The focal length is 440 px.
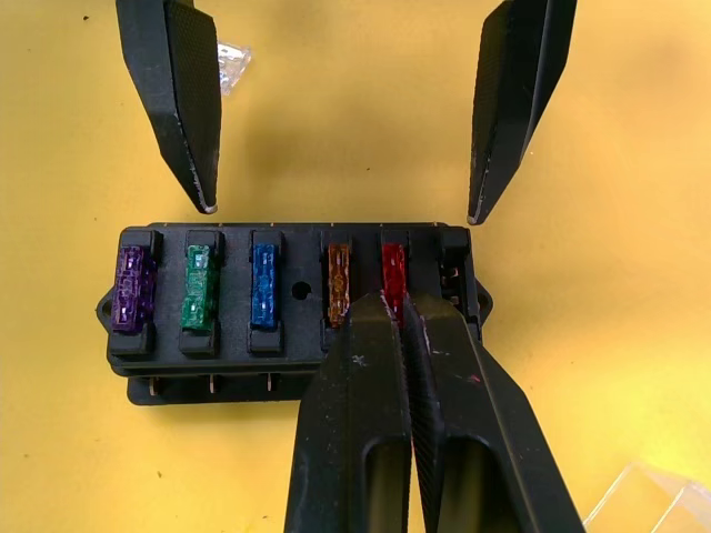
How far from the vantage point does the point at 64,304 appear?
0.13m

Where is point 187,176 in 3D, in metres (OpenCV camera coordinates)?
(-0.040, -0.021, 0.104)

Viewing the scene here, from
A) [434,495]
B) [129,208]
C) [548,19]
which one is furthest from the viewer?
[129,208]

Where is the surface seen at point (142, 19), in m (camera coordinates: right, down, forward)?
(-0.045, -0.052, 0.092)

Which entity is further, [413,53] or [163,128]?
[413,53]

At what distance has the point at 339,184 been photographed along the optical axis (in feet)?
0.48

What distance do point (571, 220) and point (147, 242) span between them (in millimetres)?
132

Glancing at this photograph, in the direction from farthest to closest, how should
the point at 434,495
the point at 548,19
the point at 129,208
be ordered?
the point at 129,208 → the point at 548,19 → the point at 434,495

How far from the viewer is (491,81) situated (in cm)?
10.5

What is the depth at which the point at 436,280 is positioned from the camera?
0.11 meters

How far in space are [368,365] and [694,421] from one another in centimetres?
12.9

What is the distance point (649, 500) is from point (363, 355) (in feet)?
0.38

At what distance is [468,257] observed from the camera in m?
0.12

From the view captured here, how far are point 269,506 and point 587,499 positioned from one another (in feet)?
0.30

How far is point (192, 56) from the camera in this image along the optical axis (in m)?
0.10

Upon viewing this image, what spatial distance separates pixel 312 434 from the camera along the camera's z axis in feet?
0.20

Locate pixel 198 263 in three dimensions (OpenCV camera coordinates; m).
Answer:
(-0.038, 0.000, 0.107)

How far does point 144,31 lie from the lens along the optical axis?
0.09m

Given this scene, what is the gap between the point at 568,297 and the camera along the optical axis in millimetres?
141

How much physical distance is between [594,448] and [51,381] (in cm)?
16.0

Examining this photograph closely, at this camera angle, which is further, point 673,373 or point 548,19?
point 673,373

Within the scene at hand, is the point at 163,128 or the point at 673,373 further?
the point at 673,373
